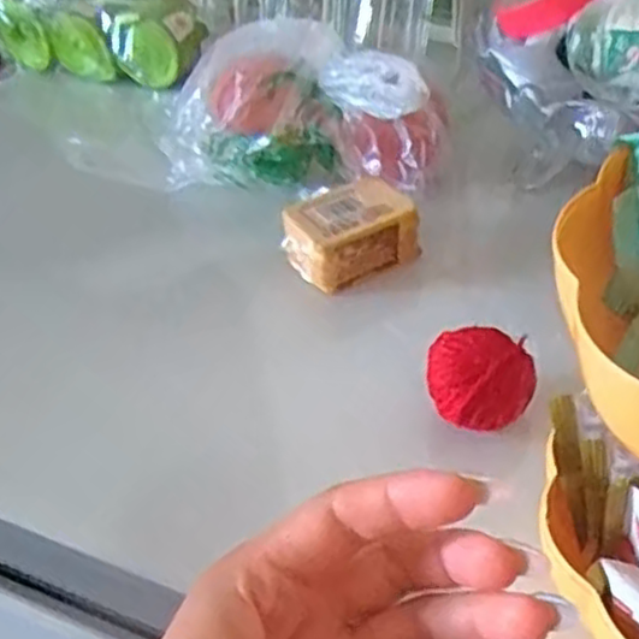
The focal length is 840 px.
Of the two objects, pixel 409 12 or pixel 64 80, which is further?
pixel 64 80

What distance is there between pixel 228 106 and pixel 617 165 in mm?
350

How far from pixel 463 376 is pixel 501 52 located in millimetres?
224

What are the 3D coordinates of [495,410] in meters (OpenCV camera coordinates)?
(0.086, 0.045, 0.409)

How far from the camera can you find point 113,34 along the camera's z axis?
0.74 m

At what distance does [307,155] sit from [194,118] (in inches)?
3.40

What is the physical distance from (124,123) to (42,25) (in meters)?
0.11

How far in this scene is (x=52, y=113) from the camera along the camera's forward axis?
82.1 cm

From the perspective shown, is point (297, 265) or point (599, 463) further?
point (297, 265)

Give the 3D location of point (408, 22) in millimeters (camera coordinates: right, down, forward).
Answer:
(68, -225, 652)

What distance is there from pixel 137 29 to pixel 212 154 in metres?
0.19

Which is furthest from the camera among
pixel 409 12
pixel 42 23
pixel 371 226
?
pixel 42 23

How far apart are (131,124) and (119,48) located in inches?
4.06

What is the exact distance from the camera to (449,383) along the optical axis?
41.1 centimetres

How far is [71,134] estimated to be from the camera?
845 mm

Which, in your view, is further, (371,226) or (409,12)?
(409,12)

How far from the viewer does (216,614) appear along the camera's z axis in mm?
206

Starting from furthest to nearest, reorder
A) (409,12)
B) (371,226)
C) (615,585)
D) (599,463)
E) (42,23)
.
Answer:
(42,23)
(409,12)
(371,226)
(599,463)
(615,585)

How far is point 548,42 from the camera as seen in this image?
0.52 metres

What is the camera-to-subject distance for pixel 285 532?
0.22m

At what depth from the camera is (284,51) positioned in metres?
0.58

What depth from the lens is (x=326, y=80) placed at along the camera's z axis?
21.36 inches

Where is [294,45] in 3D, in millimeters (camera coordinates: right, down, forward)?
(-17, -185, 583)
